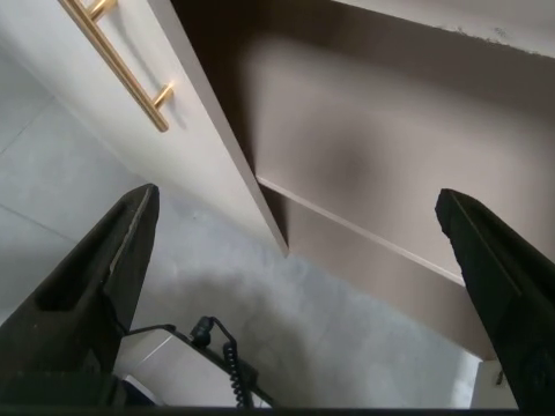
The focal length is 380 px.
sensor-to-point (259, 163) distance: 54.0cm
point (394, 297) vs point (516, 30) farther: point (394, 297)
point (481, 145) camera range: 50.2cm
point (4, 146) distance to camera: 64.0cm
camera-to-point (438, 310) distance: 68.6cm
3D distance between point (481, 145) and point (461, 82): 10.2cm
